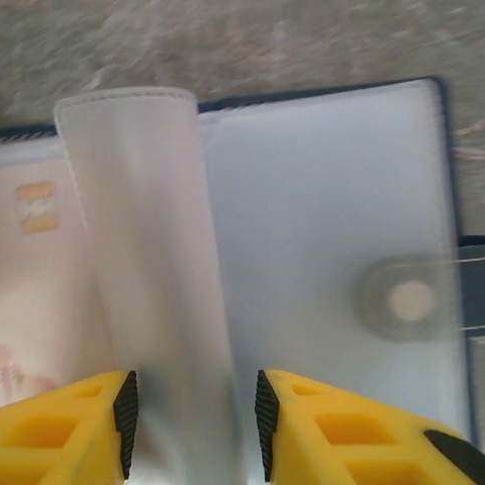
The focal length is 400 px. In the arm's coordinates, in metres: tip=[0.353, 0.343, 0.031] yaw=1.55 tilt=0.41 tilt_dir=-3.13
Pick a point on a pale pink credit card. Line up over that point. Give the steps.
Pale pink credit card: pixel (6, 226)
Spot straight below the gripper: (197, 383)
Gap right in the picture ≈ -0.048 m
Gap up in the picture ≈ 0.038 m
Picture right, in the arm's axes = (cos(yaw), sin(yaw)) = (cos(1.55), sin(1.55)) = (0.021, 1.000)
Picture up, in the arm's axes = (-sin(yaw), cos(yaw)) = (-1.000, 0.021)
Move = gap right × picture right + gap up × picture up = -0.048 × (0.021, 1.000) + 0.038 × (-1.000, 0.021) = (-0.039, -0.047) m
New position = tip + move = (0.353, 0.343) + (-0.039, -0.047) = (0.314, 0.296) m
Length of the move = √((-0.039)² + (-0.047)²) = 0.061 m
Already lined up (within 0.02 m)? 0.061 ≥ 0.02, so no
